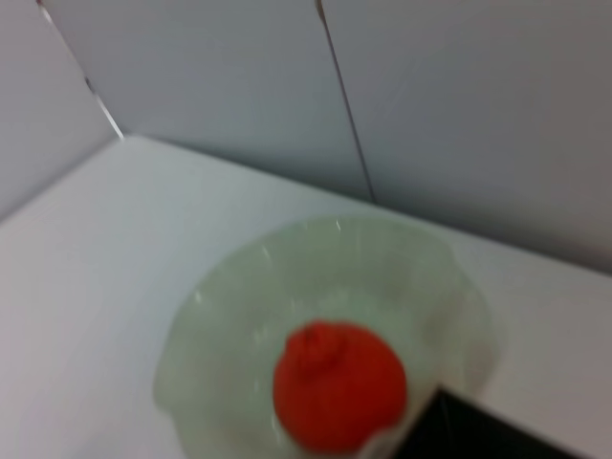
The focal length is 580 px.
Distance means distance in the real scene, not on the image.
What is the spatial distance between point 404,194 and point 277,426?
10.20 inches

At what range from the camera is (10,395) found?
494 millimetres

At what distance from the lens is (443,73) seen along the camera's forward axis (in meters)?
0.433

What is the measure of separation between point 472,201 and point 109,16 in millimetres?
429

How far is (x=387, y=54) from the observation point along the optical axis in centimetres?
45.1

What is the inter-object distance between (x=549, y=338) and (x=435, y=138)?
18.5 centimetres

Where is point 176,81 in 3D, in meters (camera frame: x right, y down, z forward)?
(-0.151, -0.165, 0.644)

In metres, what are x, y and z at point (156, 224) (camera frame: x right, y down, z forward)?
(-0.167, -0.007, 0.621)

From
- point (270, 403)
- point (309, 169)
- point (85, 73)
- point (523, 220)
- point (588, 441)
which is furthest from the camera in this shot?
point (85, 73)

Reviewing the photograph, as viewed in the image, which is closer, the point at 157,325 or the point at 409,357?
the point at 409,357

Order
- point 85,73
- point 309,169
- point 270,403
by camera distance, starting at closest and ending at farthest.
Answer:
point 270,403 → point 309,169 → point 85,73

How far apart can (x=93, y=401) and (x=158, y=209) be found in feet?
0.780

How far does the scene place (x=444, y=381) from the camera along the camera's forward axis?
384 mm

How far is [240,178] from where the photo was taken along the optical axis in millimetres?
638

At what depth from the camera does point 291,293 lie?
18.13 inches

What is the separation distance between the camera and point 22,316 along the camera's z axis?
0.567 m

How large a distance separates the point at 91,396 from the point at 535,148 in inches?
15.53

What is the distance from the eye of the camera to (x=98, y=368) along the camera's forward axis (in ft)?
1.601

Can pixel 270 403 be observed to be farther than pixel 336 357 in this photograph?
Yes

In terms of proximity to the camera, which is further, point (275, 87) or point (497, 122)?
point (275, 87)

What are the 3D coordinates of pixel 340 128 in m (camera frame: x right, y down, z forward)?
(0.027, -0.096, 0.545)

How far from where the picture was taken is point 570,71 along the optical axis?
0.373 m

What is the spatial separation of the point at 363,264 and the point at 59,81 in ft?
1.619
